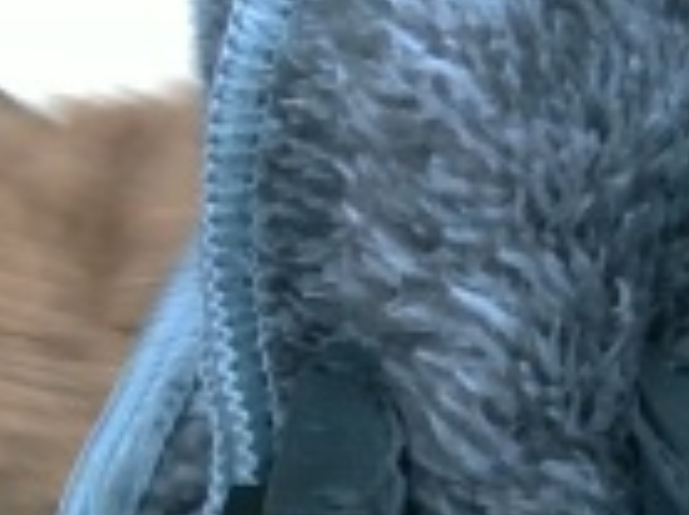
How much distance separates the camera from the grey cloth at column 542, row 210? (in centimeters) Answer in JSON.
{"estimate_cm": 8.6}
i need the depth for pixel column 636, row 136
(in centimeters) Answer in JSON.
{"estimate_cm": 8.7}
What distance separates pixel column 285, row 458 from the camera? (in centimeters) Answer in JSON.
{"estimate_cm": 8.0}
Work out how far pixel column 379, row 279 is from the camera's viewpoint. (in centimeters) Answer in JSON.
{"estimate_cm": 8.9}
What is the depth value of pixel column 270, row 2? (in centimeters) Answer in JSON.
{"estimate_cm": 9.1}
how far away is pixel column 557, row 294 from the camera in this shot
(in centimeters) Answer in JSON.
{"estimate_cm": 8.6}
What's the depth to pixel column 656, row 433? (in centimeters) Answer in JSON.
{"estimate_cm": 8.4}
